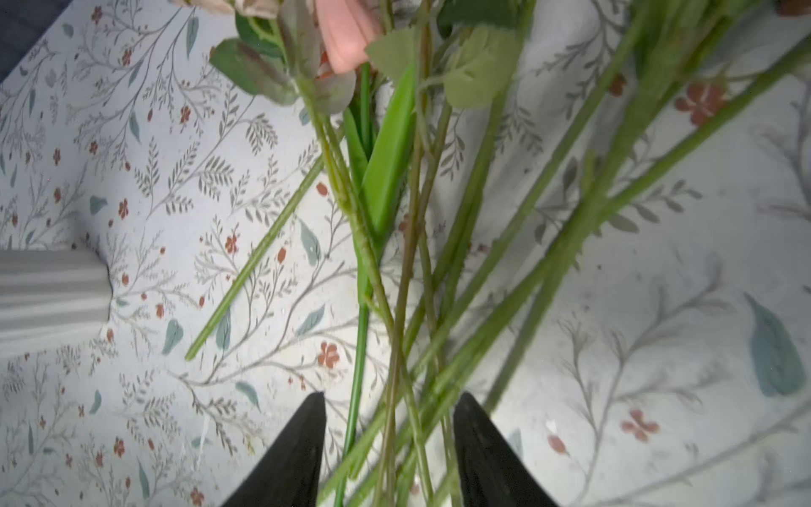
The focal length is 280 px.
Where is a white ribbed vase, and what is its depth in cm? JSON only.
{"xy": [55, 286], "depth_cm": 23.2}
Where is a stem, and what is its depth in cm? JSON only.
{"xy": [260, 250], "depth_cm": 18.9}
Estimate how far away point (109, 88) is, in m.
0.275
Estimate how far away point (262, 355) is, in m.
0.195
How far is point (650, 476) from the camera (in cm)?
11.6
